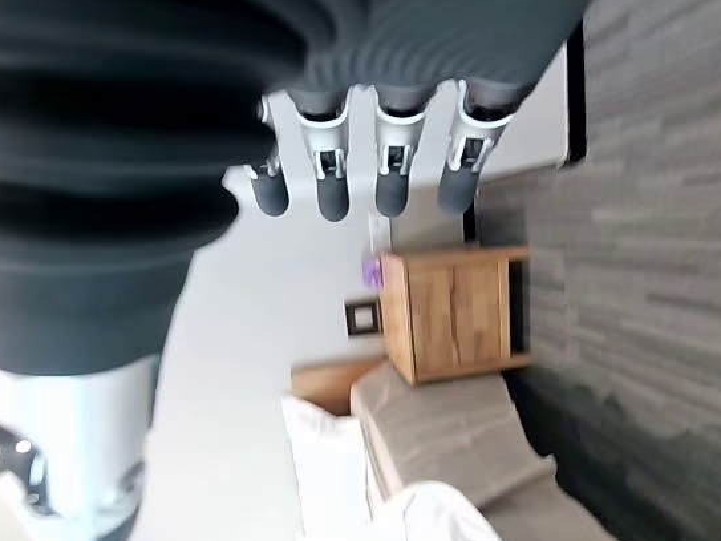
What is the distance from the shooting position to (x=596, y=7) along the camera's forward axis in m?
0.794

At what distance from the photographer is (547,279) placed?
1039mm

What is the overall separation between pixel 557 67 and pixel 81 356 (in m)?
0.974

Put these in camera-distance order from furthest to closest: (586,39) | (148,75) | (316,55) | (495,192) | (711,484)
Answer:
1. (495,192)
2. (586,39)
3. (711,484)
4. (316,55)
5. (148,75)

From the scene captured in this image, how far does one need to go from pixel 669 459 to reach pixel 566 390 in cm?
26.1

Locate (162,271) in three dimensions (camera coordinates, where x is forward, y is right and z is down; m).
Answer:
(0.072, -0.035, 0.000)

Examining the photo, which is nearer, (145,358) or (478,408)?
(145,358)

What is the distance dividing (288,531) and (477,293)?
1.018 m

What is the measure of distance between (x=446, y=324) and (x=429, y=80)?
1.000 metres

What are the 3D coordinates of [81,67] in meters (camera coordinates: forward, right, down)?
(0.050, -0.034, -0.025)

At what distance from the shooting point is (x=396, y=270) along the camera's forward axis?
3.553 ft

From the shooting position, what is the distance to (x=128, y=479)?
0.297ft

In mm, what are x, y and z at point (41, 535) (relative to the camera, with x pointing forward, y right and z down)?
(92, -76, 63)

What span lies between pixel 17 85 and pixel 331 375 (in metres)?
1.302

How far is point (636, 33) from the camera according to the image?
72.3cm

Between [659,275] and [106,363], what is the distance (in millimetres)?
872

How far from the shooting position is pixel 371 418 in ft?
3.339

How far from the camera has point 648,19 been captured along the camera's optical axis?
2.289 feet

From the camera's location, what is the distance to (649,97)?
2.355 feet

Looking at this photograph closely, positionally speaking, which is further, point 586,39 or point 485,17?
point 586,39

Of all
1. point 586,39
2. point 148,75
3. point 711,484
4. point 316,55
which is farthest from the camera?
point 586,39

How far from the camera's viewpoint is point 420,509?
25.18 inches

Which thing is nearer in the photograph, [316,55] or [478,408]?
[316,55]
